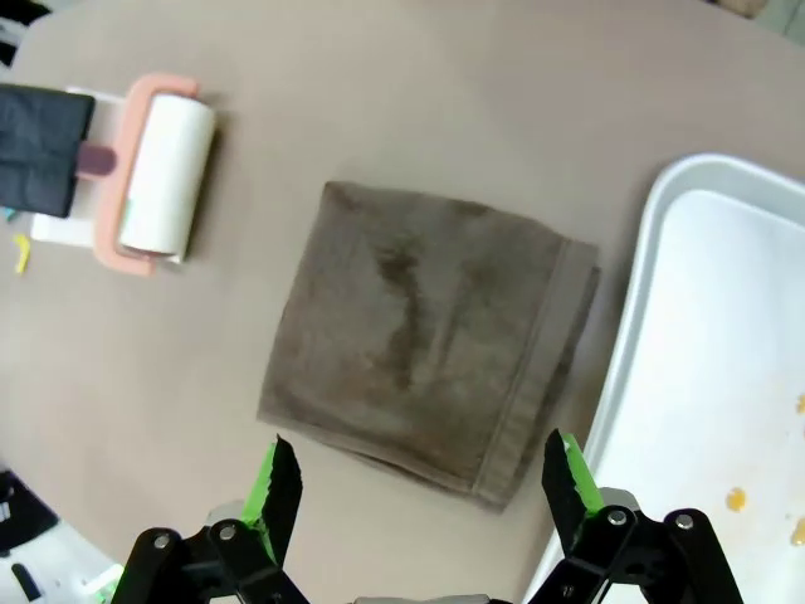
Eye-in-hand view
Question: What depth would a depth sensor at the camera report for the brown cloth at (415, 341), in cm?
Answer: The camera is 26.0 centimeters from the brown cloth at (415, 341).

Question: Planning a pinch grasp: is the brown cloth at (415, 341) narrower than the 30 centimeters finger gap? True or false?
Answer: True

